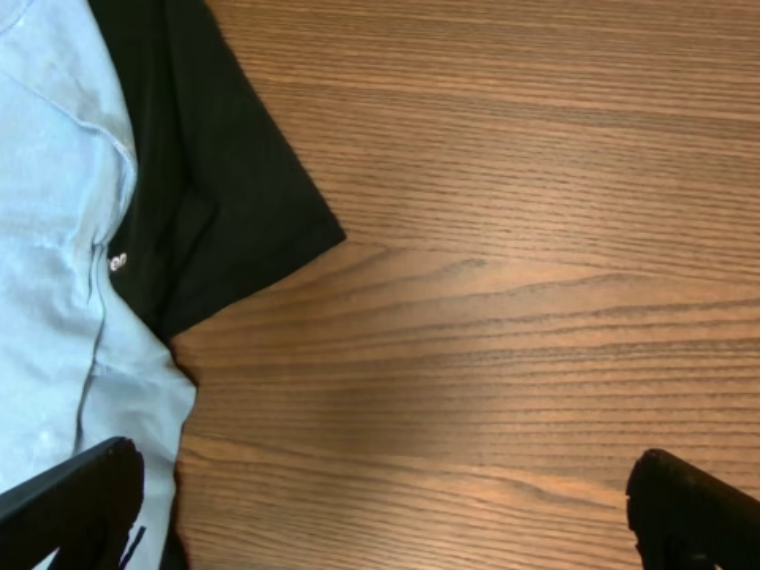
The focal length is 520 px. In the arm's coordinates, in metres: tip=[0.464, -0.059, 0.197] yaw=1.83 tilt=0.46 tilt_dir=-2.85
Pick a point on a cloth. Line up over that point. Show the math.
Cloth: pixel (30, 372)
Spot straight below the gripper: (394, 347)
Offset right in the image ≈ -0.189 m
Offset up in the image ≈ -0.012 m
Image right, in the arm's axes = (cos(yaw), sin(yaw)) = (cos(1.83), sin(1.83)) = (-0.256, 0.967)
Image up, in the arm's axes = (-sin(yaw), cos(yaw)) = (-0.967, -0.256)
Move = offset right · image right + offset up · image up = -0.189 · (-0.256, 0.967) + (-0.012) · (-0.967, -0.256) = (0.060, -0.180) m
Goal = tip + move = (0.464, -0.059) + (0.060, -0.180) = (0.524, -0.239) m
Distance to move = √(0.060² + (-0.180)²) = 0.190 m
Already lined up (within 0.02 m)? 0.190 ≥ 0.02, so no
